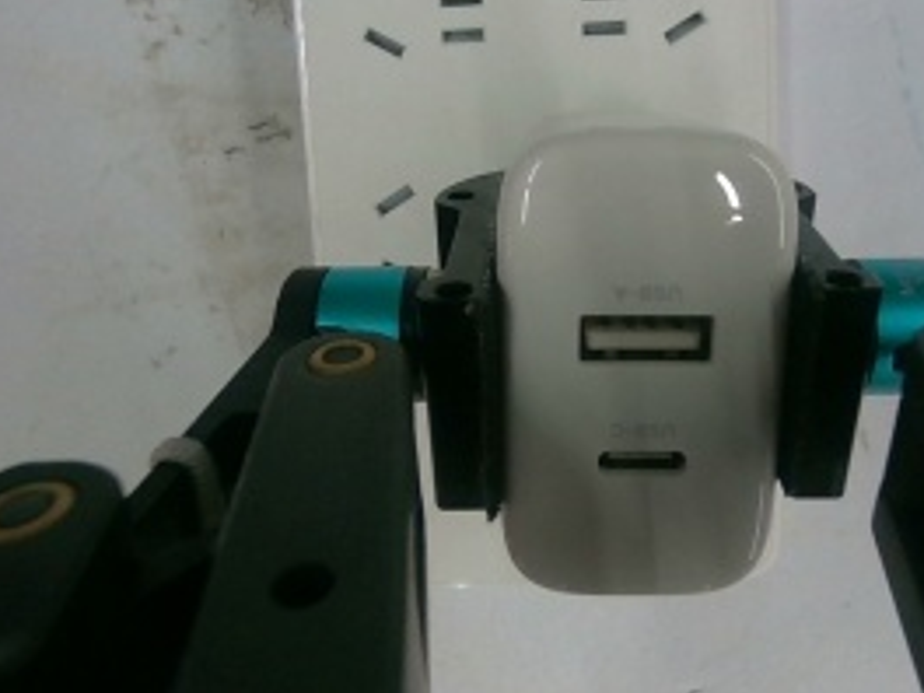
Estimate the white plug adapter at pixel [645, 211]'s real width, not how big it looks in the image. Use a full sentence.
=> The true width of the white plug adapter at pixel [645, 211] is 1.3 inches.
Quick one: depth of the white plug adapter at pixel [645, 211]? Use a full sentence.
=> The z-distance from the camera to the white plug adapter at pixel [645, 211] is 3.5 inches.
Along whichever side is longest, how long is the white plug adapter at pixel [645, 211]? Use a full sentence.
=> Lengthwise, the white plug adapter at pixel [645, 211] comes in at around 2.4 inches.
